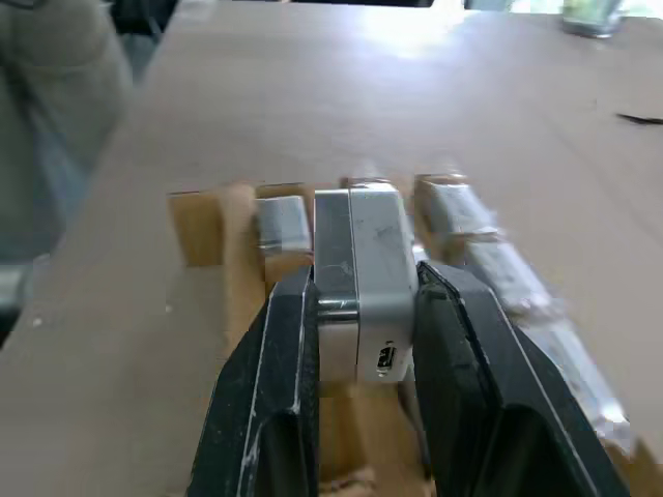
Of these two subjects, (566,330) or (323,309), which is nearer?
(323,309)

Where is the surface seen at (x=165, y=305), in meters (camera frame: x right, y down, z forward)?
(-0.078, 0.029, 0.196)

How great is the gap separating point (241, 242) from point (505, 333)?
0.462ft

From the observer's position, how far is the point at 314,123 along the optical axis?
1.077ft

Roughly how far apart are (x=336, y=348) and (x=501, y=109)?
335 mm

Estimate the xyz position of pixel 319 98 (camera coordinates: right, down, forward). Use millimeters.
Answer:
(-7, -129, 360)

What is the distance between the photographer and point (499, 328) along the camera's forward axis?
67 mm

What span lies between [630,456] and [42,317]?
23.3 cm

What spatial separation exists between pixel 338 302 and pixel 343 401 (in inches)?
2.22

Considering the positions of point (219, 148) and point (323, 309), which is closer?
point (323, 309)

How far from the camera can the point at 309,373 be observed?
0.07m

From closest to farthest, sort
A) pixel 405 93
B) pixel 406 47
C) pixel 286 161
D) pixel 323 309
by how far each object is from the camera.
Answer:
pixel 323 309 → pixel 286 161 → pixel 405 93 → pixel 406 47

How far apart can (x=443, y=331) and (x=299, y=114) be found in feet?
0.98

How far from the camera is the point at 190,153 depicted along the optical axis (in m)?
0.29

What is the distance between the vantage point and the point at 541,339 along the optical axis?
138 mm

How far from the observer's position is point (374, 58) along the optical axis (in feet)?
1.42

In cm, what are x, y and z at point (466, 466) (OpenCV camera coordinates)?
(2.1, 3.4, 6.3)

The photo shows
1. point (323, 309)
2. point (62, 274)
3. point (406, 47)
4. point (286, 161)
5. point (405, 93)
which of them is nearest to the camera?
point (323, 309)

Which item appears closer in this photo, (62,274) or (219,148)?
(62,274)

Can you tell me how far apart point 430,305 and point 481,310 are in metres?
0.01

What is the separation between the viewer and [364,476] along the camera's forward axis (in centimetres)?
10.8

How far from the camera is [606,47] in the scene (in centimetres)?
48.5

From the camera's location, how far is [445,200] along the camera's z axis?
19.2cm
